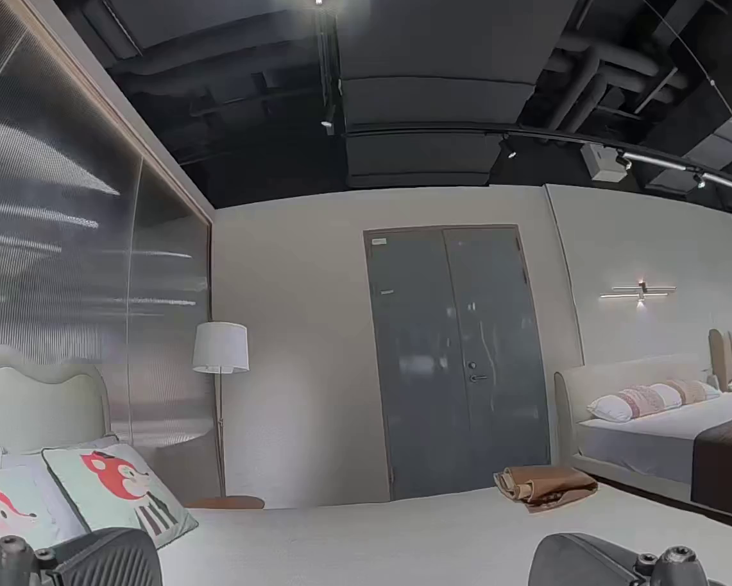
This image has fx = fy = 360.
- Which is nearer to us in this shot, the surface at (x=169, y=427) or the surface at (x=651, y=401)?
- The surface at (x=169, y=427)
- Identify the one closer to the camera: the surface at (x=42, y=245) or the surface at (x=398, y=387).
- The surface at (x=42, y=245)
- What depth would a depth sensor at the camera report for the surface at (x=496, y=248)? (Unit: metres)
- 3.28 m
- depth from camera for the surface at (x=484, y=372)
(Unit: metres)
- 2.96 m
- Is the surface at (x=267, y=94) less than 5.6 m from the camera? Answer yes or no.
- Yes
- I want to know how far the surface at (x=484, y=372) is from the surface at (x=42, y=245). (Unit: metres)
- 3.11 m
